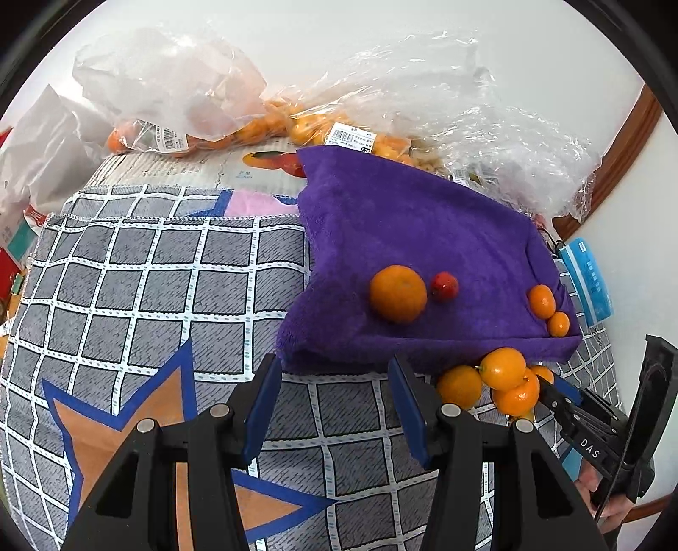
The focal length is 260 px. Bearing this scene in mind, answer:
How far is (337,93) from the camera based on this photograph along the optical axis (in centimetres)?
24.7

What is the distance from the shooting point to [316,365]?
14.5 centimetres

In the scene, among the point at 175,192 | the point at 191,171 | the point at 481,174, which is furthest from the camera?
the point at 481,174

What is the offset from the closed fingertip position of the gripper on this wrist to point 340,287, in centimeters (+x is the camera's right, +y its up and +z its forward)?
(0.4, 3.8, 0.8)

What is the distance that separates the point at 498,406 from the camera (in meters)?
0.166

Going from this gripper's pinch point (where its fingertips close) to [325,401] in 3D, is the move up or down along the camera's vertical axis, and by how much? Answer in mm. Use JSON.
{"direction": "down", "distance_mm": 30}

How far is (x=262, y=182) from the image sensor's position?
233 mm

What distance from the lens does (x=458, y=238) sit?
0.269 metres

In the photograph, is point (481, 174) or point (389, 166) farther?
point (481, 174)

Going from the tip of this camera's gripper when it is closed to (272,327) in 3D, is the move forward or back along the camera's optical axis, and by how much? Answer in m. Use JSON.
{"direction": "forward", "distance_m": 0.027}

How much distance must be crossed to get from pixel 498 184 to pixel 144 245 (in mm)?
424

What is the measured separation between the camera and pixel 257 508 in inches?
3.98

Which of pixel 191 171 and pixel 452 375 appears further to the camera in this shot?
pixel 191 171

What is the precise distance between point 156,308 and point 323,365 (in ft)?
0.386

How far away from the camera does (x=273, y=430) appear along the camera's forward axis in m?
0.127

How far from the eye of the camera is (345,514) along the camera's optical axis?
0.362 feet

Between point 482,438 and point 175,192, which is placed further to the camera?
point 175,192

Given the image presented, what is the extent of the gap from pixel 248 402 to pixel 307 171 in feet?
0.717

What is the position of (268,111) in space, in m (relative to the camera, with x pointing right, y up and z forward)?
(-0.086, 0.239, 0.272)

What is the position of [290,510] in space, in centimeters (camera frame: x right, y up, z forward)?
(-2.4, -11.8, 10.5)

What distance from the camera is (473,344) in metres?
0.156

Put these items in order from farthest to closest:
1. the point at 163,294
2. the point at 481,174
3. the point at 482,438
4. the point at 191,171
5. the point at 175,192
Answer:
the point at 481,174
the point at 191,171
the point at 175,192
the point at 163,294
the point at 482,438

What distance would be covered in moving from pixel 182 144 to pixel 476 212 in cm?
35.8

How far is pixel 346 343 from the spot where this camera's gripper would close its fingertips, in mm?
12

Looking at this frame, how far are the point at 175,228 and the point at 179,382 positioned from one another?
124 mm

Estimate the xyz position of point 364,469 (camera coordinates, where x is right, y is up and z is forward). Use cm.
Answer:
(1.8, -10.5, 13.0)

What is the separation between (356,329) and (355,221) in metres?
0.113
